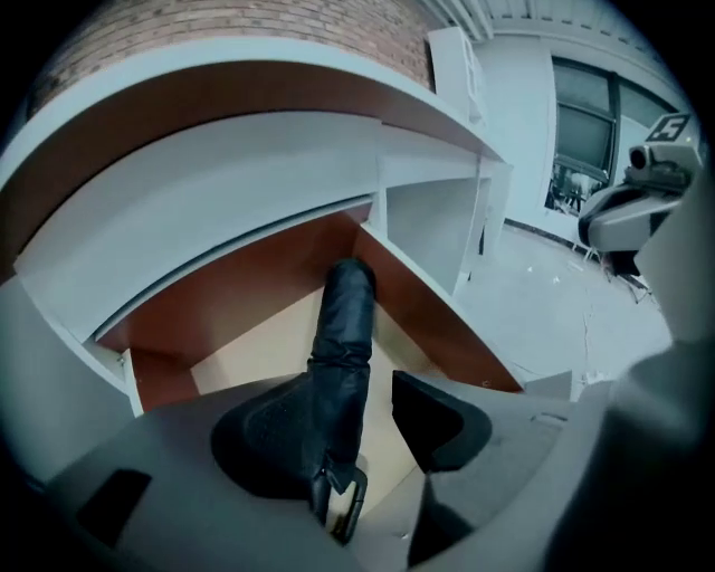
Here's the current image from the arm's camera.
The umbrella at x=341, y=323 appears at a camera distance of 16.5 centimeters.
The z-distance from the camera to pixel x=326, y=273 is 22.7 centimeters.
Between pixel x=265, y=370 and pixel x=354, y=161, the more distant from the lens is pixel x=265, y=370.
The umbrella at x=341, y=323 and pixel x=326, y=273 are 8.6 centimeters apart.
Comparing pixel x=423, y=350 and pixel x=220, y=277, the smaller distance from the camera belongs to pixel x=220, y=277.
